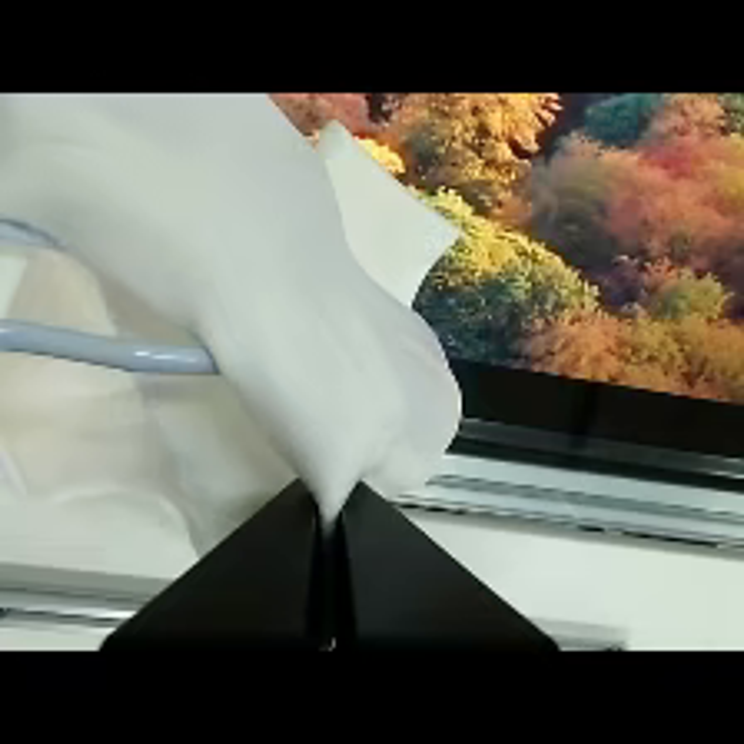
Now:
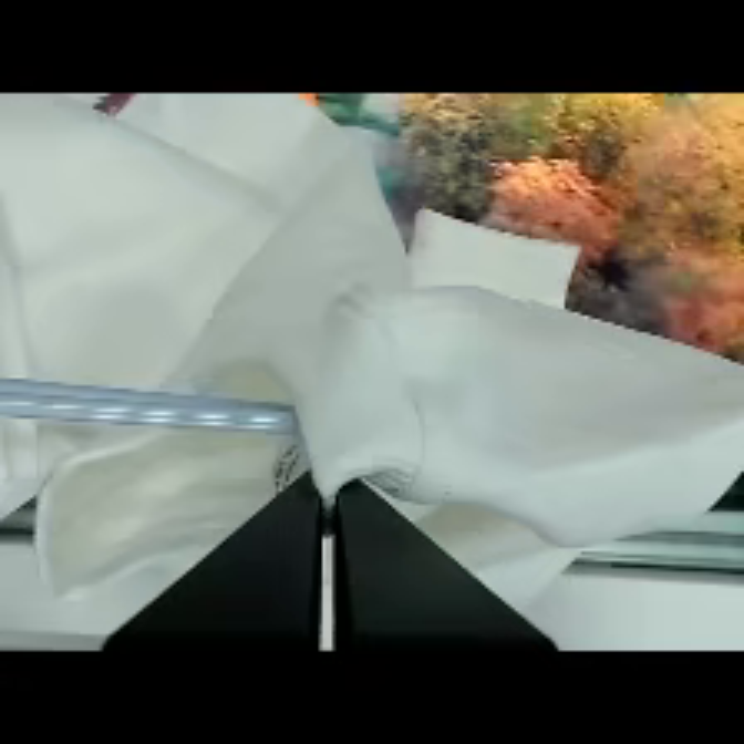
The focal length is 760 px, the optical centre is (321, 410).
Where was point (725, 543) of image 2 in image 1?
[573, 502]
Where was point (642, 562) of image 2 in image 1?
[498, 517]
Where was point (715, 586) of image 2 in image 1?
[559, 541]
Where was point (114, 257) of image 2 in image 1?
out of view
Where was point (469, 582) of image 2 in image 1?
on the gripper
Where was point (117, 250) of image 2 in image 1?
out of view
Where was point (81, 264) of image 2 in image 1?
out of view
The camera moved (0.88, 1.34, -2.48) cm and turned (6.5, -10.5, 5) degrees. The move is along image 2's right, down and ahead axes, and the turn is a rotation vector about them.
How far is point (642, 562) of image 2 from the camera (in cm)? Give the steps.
Same point in image 1: (498, 517)
Lens distortion: small
With the camera's turn undone = (498, 517) rotated by (-6.5, 10.5, -5) degrees = (673, 593)
Shift in x = 673 - 642 = 31 px
Pixels from centre = 673 - 321 = 352 px
Depth = (focal length × move right - pixels from centre × move ahead) / shift = (760 × 0.88 - 352 × (-2.48)) / 31 = (668.8 - (-872.96)) / 31 = 1541.76 / 31 = 49.7 cm
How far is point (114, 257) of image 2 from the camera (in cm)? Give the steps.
Same point in image 1: out of view, so can't triangulate
Depth by eye ≈ 42.6 cm
